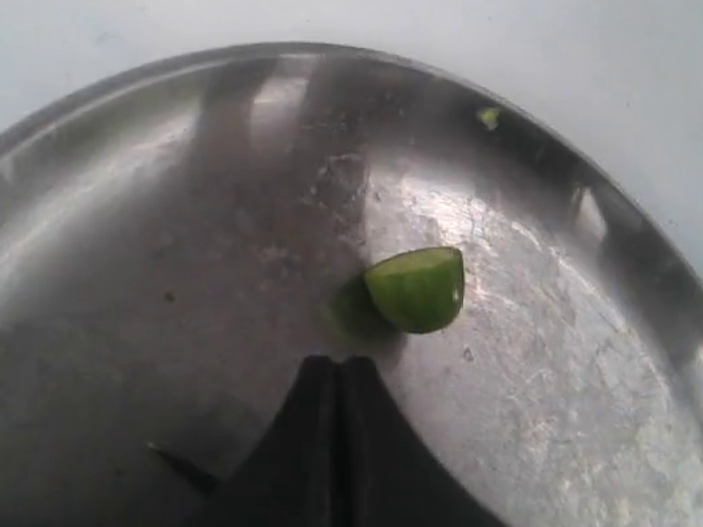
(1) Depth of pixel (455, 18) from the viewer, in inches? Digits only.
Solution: 8.8
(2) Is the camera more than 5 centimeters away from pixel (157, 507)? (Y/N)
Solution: Y
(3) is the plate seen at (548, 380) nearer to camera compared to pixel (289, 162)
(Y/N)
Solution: N
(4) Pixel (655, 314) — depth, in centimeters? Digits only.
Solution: 21.3
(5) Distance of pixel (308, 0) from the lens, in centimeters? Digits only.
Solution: 18.7
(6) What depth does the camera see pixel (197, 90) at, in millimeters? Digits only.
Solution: 139
